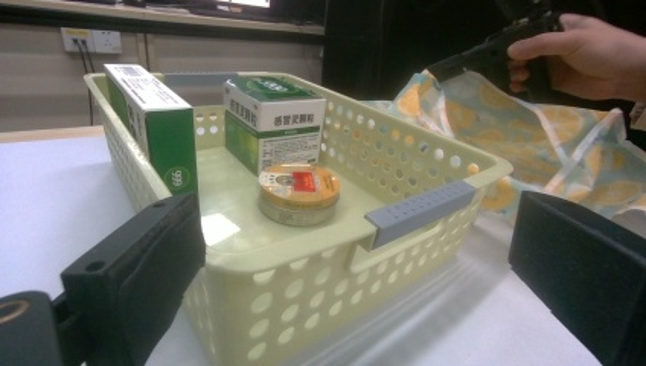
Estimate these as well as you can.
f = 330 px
> Let's figure out how wide the round orange-lidded tin seen at (299,186) is. Report lengths in metres.
0.063
> How far from the basket seen at (290,281) is the round orange-lidded tin seen at (299,186) in metres?
0.147
